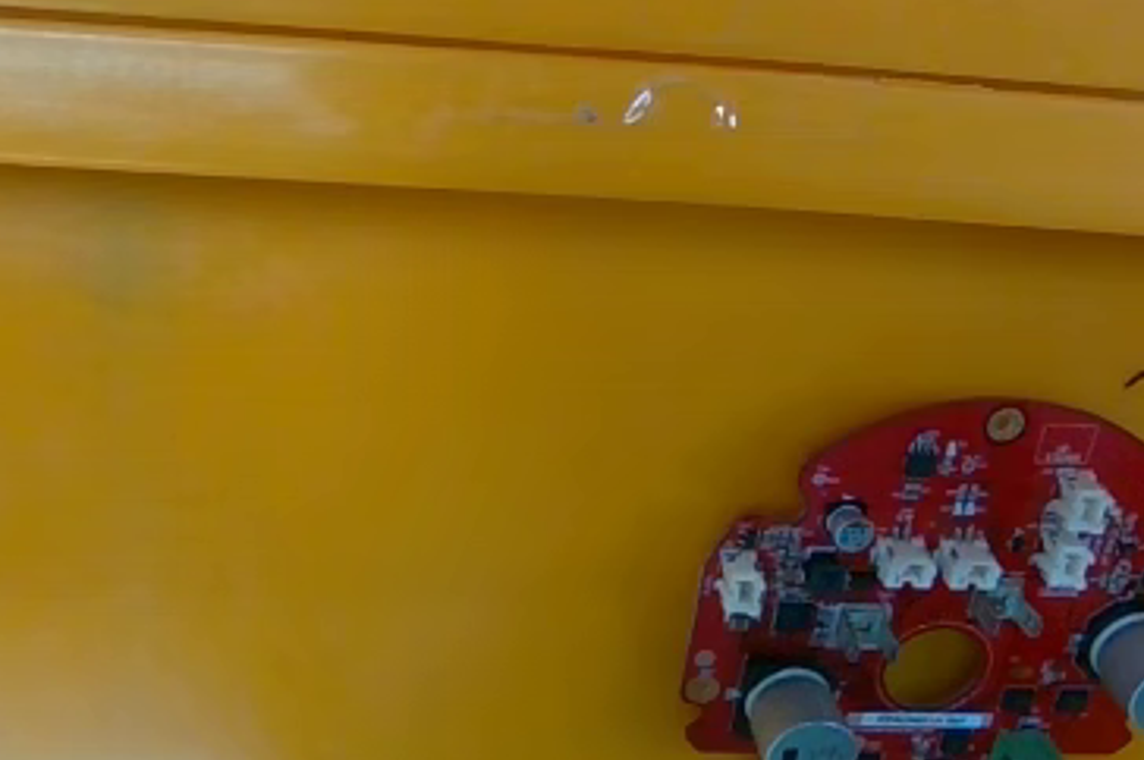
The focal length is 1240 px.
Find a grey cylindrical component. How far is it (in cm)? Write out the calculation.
Position in the image: (796, 730)
Endpoints: (759, 752), (836, 711)
Size in the image = √((836 − 759)² + (752 − 711)²) = 87 px
Physical size ≈ 1.5 cm
Distance = focal length × physical size / size in the image = 1240 × 1.5 / 87 = 21.4 cm
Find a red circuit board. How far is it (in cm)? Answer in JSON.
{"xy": [1001, 472], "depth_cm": 20.6}
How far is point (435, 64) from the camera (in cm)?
13.0
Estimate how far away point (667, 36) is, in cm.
13.1
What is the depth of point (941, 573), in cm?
21.0
